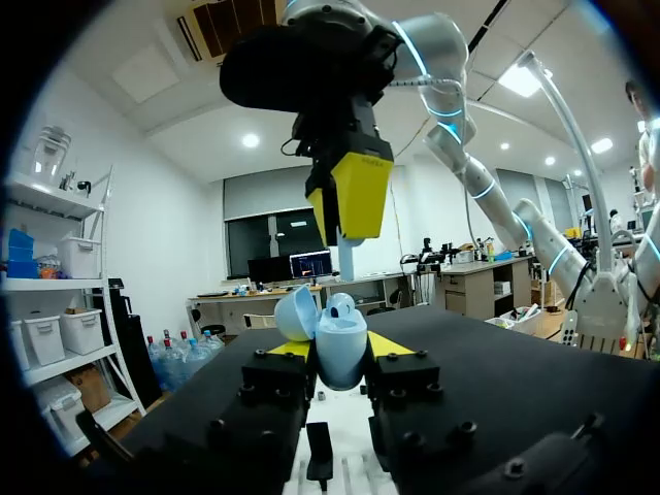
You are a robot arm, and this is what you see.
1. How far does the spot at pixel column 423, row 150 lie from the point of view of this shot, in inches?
113.3 in
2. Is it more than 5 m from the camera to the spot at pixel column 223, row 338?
no
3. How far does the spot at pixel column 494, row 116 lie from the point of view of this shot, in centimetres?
183.5 cm
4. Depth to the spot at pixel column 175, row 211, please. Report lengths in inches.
83.3 in
